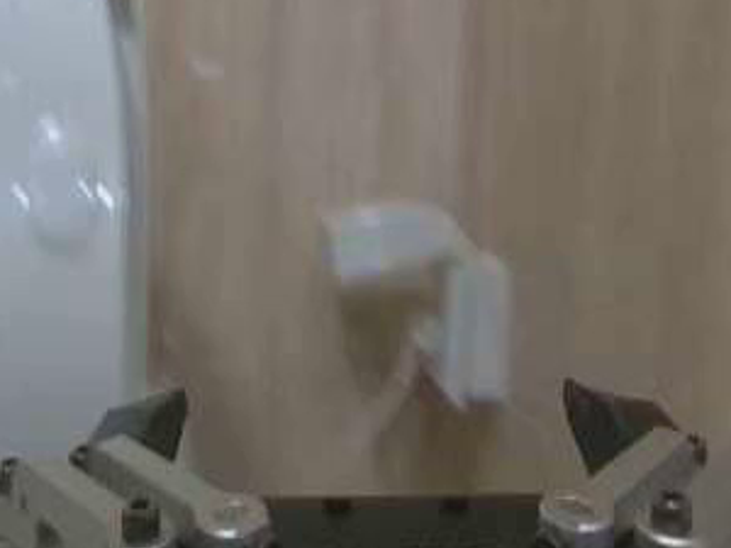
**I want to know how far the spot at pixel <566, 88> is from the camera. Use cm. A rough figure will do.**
The spot at pixel <566, 88> sits about 62 centimetres away.

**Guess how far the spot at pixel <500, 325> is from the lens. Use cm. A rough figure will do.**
67 centimetres from the camera.

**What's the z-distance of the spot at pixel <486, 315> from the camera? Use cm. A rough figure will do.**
66 centimetres or so.

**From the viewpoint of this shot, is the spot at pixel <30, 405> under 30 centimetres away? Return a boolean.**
False

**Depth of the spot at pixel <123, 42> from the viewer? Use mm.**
The camera is 412 millimetres from the spot at pixel <123, 42>.

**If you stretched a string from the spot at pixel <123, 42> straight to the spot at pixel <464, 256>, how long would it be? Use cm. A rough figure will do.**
Looks like 33 centimetres.

